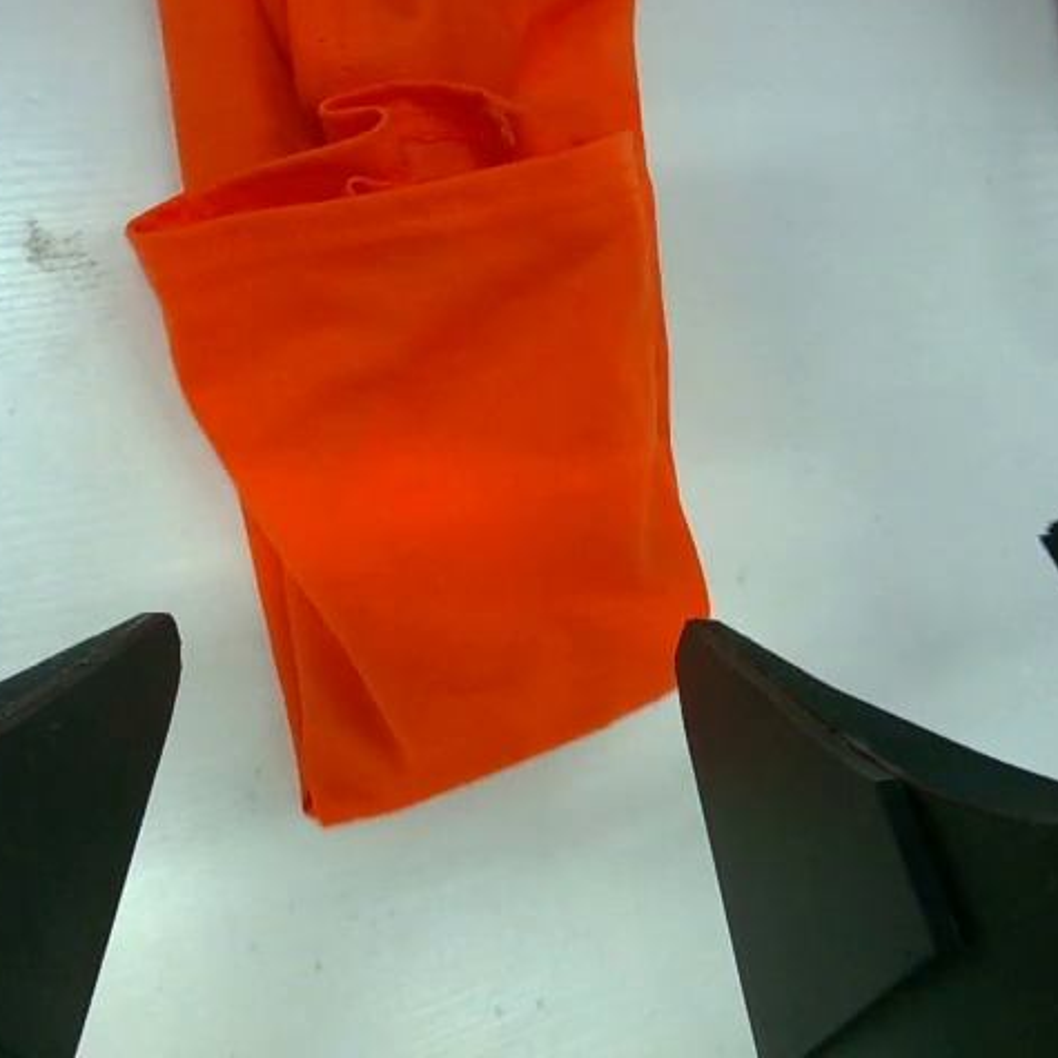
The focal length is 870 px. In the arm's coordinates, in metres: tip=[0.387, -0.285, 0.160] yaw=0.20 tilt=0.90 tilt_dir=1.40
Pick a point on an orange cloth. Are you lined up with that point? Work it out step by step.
Orange cloth: at (404, 261)
Spot straight below the gripper: (259, 563)
Offset right in the picture ≈ 0.028 m
Offset up in the picture ≈ 0.085 m
Picture right, in the arm's axes = (cos(yaw), sin(yaw)) = (cos(0.20), sin(0.20)) = (0.980, 0.199)
Picture up, in the arm's axes = (-sin(yaw), cos(yaw)) = (-0.199, 0.980)
Move = offset right × picture right + offset up × picture up = 0.028 × (0.980, 0.199) + 0.085 × (-0.199, 0.980) = (0.011, 0.089) m
Target = tip + move = (0.387, -0.285) + (0.011, 0.089) = (0.398, -0.196) m
Length of the move = √(0.011² + 0.089²) = 0.090 m
Lined up (within 0.02 m)? 0.090 ≥ 0.02, so no
